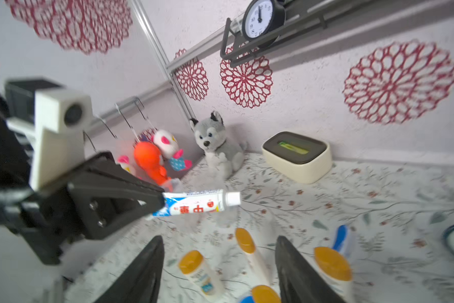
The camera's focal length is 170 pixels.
**Question:** Compute the x-y correction (end-effector frame, no approach) needed to point the gripper at the lid @ 334,265. Answer in inches. A rough figure will do. Number only. Positive means right and down.
**Answer:** 5, 5

**Question:** What is the forward (approach-axis) distance from the jaw tips to the toothpaste tube @ 214,200 in inches? A rough figure will do. Number only.
**Answer:** 2

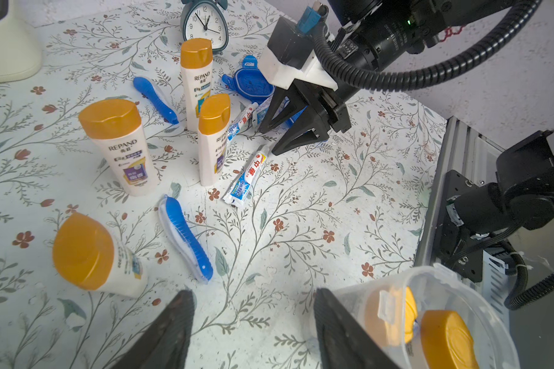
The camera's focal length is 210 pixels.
**Question:** Compute the x-y correction (end-effector frame, no approach) needed to point the gripper at the teal alarm clock @ 203,19. Answer in inches. A rough figure will do. Number only. Use signs: + is right and down.
**Answer:** -4, -7

**Question:** What is the forward (approach-axis) distance from the jaw tips to the yellow-orange cap @ 110,118 in inches? A rough figure will do. Number only.
**Answer:** 4

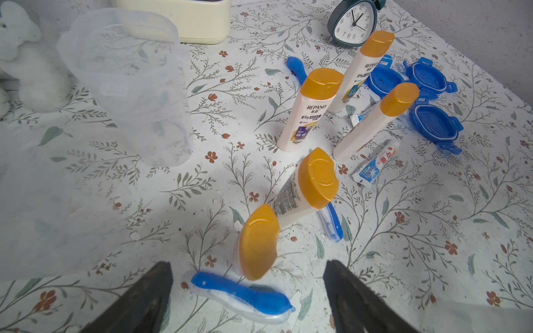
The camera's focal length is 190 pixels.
**Question:** Compute the x-y correction (end-effector frame, no approach) needed to point the gripper at the yellow-orange cap @ 317,179. Answer in inches. A rough figure will do. Number only. Positive means right and down.
**Answer:** 2, -1

**Question:** What is the forward (approach-axis) distance from the jaw tips to the yellow-orange cap @ 317,179 in inches? A rough figure will do. Number only.
**Answer:** 2

